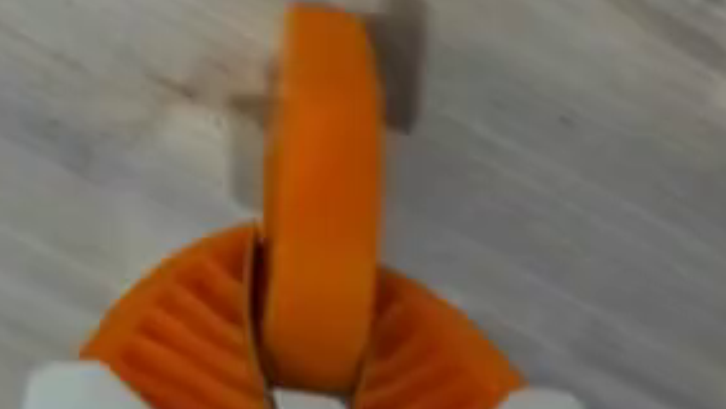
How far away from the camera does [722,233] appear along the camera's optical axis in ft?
0.84

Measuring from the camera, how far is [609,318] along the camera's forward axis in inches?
10.71

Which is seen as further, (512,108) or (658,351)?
(658,351)

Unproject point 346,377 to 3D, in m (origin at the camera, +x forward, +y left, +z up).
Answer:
(0.179, 0.003, -0.033)

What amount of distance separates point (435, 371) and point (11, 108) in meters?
0.14

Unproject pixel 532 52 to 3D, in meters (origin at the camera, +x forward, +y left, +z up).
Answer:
(0.231, -0.041, 0.037)

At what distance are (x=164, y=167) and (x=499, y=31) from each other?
3.75 inches

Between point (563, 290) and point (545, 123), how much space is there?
0.175ft

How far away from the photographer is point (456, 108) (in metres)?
0.24

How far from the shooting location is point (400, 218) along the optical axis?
25.8 cm

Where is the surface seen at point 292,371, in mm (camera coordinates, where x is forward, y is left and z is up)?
(180, 14, -33)

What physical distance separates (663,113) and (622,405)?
0.10m

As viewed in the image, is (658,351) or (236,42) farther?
(658,351)

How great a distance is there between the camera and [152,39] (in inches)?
9.16

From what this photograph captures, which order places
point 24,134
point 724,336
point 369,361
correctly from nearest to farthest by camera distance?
point 369,361
point 24,134
point 724,336

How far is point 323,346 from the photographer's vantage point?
0.18 metres

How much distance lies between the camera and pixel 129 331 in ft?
0.58

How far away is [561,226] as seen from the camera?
0.842 feet

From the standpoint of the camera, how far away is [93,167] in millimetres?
253

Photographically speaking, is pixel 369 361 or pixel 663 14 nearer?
pixel 369 361

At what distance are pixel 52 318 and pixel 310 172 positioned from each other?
136 mm

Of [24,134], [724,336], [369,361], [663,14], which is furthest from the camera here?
[724,336]
